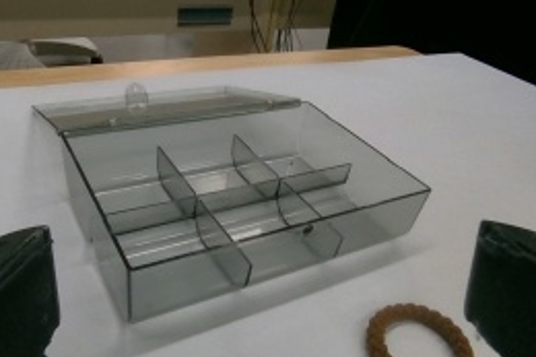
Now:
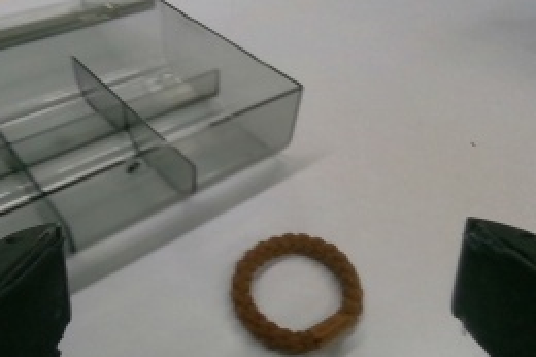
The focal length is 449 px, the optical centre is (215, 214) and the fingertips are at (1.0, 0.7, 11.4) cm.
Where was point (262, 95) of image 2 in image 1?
[393, 191]
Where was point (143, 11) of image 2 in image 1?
[290, 108]
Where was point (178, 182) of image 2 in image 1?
[317, 248]
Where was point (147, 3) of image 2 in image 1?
[295, 102]
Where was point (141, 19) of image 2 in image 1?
[285, 114]
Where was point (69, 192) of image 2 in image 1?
[248, 243]
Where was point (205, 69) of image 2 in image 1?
[339, 161]
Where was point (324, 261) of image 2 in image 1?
[440, 330]
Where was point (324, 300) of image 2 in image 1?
out of view
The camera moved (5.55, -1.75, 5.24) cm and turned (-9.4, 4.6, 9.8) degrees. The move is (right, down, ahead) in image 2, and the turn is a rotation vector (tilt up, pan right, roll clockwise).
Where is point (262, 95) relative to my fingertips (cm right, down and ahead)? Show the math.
In image 1: (393, 191)
Lens distortion: small
Without the rotation = (393, 191) rotated by (9.4, -4.6, -9.8) degrees = (344, 91)
Shift in x = 344 - 262 = 82 px
Pixels from centre = 344 - 215 = 129 px
Depth = (focal length · move right - pixels from centre · move ahead) / shift = (449 · 5.55 - 129 · 5.24) / 82 = (2491.95 - 675.96) / 82 = 1815.99 / 82 = 22.1 cm
Right of the camera = (x - centre x) · depth / focal length = (262 - 215) · 22.1 / 449 = 2.3 cm
Down from the camera = (y - centre y) · depth / focal length = (95 - 214) · 22.1 / 449 = -5.9 cm
From the fingertips = (right, down, depth) - fingertips = (2.3, -5.9, 22.1) - (1.0, 0.7, 11.4) = (1.3, -6.6, 10.7) cm
Between the fingers? no
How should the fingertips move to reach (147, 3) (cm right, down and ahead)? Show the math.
In image 1: (295, 102)
Lens distortion: small
Without the rotation = (295, 102) rotated by (9.4, -4.6, -9.8) degrees = (234, 12)
Shift in x = 234 - 147 = 87 px
Pixels from centre = 234 - 215 = 19 px
Depth = (focal length · move right - pixels from centre · move ahead) / shift = (449 · 5.55 - 19 · 5.24) / 87 = (2491.95 - 99.56) / 87 = 2392.39 / 87 = 27.5 cm
Right of the camera ≈ -4.2 cm
Down from the camera ≈ -13.1 cm
From the fingertips = (right, down, depth) - fingertips = (-4.2, -13.1, 27.5) - (1.0, 0.7, 11.4) = (-5.2, -13.8, 16.1) cm
Between the fingers? no
